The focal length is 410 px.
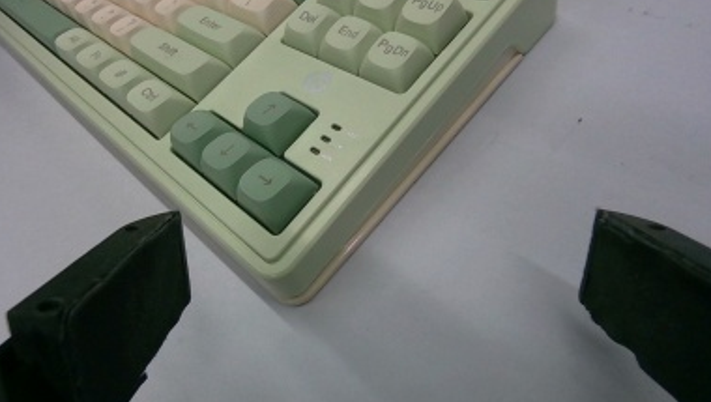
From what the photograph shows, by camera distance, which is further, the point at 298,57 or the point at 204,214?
the point at 298,57

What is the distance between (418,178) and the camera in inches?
5.38

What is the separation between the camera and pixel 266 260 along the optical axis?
11.0 centimetres

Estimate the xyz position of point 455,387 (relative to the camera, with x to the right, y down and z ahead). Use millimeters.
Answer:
(25, 47, 104)

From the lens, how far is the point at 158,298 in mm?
76

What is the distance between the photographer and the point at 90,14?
0.18 metres

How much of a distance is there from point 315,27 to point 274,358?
4.26 inches

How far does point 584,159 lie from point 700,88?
48 millimetres

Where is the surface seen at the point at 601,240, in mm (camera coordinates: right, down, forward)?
(43, 7, 72)

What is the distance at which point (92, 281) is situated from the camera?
6.1 centimetres

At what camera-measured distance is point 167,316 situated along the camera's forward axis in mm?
80

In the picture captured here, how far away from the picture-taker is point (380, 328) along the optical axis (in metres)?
0.12

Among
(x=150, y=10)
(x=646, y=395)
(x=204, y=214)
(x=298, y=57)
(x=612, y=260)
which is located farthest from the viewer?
(x=150, y=10)

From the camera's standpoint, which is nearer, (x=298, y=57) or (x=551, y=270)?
(x=551, y=270)

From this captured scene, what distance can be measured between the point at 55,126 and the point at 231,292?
0.463ft

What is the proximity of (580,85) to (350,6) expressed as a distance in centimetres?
8.7

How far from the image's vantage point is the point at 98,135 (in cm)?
17.8

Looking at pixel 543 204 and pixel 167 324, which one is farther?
pixel 543 204

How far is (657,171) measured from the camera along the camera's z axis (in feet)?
0.41

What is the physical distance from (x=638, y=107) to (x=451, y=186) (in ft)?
0.22

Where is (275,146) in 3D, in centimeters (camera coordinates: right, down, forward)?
(-2.4, -1.7, 12.3)

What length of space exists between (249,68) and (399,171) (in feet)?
0.22

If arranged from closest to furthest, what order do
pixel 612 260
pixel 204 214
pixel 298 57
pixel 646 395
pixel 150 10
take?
pixel 612 260 < pixel 646 395 < pixel 204 214 < pixel 298 57 < pixel 150 10
